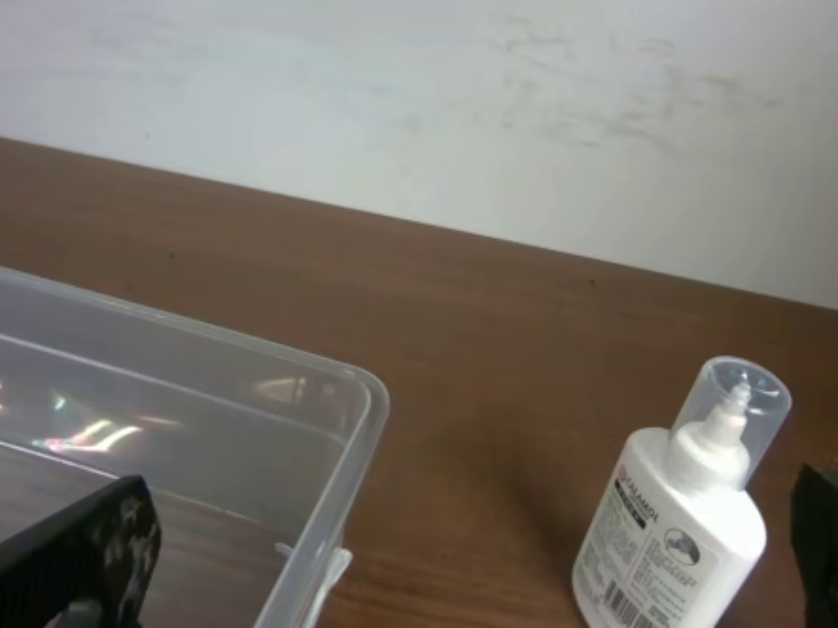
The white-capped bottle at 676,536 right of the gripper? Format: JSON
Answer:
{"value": true}
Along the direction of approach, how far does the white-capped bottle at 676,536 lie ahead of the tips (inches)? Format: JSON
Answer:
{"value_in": 3.6}
